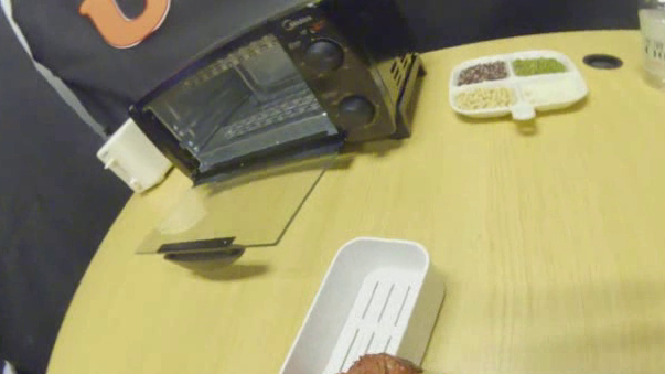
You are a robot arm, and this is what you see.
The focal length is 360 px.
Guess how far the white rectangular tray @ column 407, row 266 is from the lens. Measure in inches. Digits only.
9.3

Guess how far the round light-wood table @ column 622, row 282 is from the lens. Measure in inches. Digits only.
6.2

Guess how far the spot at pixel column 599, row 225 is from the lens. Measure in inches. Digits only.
7.9

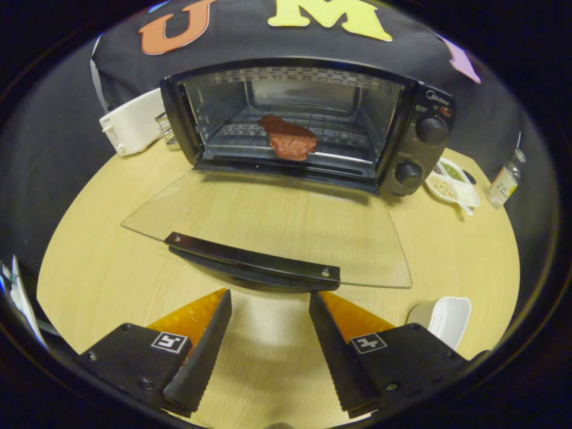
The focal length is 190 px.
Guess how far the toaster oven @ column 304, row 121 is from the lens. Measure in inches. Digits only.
12.9

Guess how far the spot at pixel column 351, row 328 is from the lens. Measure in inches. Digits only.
3.3

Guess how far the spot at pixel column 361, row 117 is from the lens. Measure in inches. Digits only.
12.2

